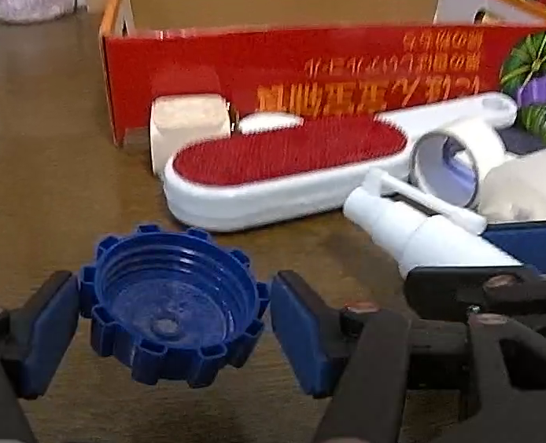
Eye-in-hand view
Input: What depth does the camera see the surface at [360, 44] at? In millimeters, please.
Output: Seen from the camera, the surface at [360, 44] lies at a depth of 338mm.
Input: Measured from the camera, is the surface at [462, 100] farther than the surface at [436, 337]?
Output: yes
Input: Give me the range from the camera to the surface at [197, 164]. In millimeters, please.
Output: The camera is separated from the surface at [197, 164] by 272mm.
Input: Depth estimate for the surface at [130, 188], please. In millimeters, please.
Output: The distance between the lens and the surface at [130, 188] is 307mm.
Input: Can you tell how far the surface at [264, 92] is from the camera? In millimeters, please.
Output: Along the camera's viewing axis, the surface at [264, 92] is 342mm out.
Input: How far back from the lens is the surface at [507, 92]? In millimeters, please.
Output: In this image, the depth of the surface at [507, 92] is roughly 378mm.
